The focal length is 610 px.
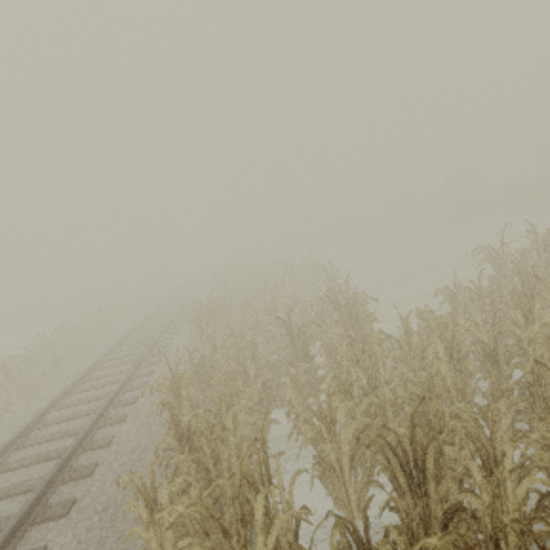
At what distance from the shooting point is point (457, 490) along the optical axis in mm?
5026

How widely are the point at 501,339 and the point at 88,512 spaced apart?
6.38 meters

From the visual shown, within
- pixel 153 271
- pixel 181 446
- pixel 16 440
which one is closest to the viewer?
pixel 181 446

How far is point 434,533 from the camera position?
3580mm

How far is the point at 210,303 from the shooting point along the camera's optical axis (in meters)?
16.6

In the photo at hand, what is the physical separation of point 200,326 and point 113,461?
18.1 ft

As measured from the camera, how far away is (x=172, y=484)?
17.1 ft

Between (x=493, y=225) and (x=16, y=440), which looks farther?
(x=493, y=225)

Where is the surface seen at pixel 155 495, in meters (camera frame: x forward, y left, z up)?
(5.01, 1.04, -1.92)

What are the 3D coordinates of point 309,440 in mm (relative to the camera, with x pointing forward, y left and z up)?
(6745, -392, -1921)

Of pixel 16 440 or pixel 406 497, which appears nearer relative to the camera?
pixel 406 497

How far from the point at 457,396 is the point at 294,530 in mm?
3450

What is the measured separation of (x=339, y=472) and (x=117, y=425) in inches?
211

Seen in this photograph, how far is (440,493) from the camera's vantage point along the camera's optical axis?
440 cm

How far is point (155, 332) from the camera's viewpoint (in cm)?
2149

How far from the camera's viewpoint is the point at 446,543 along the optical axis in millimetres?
3487

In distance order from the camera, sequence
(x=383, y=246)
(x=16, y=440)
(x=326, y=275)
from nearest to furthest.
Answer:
1. (x=16, y=440)
2. (x=326, y=275)
3. (x=383, y=246)

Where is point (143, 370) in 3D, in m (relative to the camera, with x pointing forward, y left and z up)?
(15.14, 3.30, -2.47)

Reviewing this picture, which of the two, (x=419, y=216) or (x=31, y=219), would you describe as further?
(x=31, y=219)

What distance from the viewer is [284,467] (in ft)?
29.1
